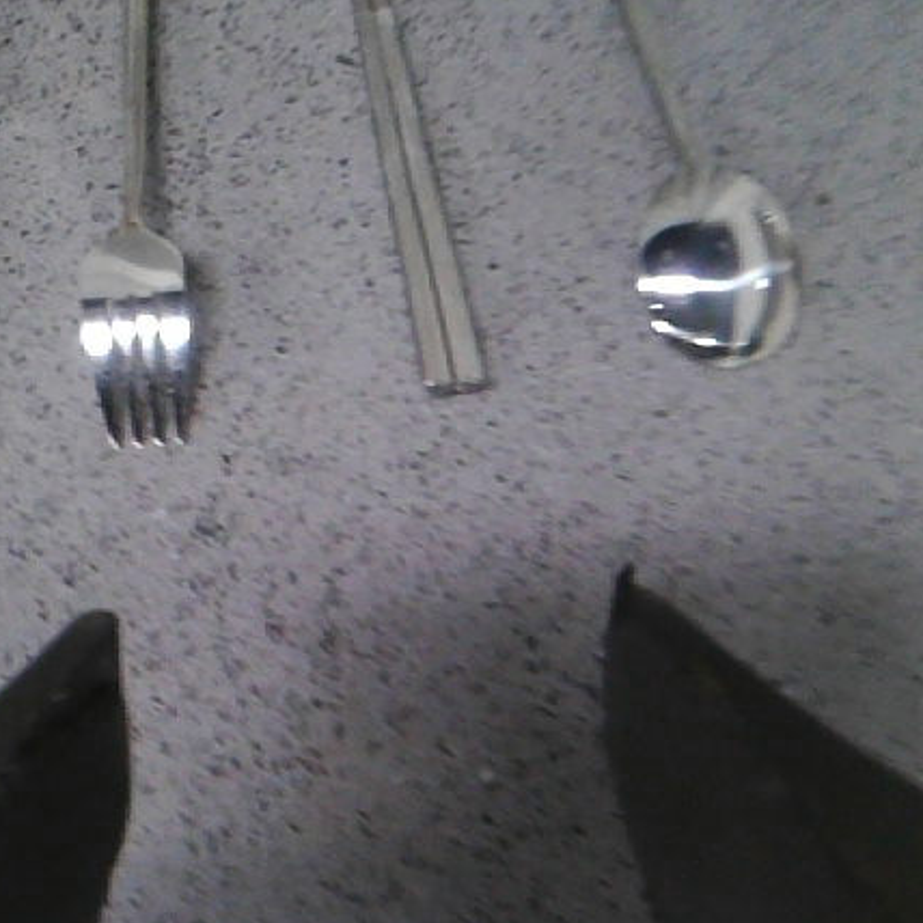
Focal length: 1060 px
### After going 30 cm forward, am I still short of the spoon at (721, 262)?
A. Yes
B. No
B.

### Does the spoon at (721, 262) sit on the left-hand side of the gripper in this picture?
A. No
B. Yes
A.

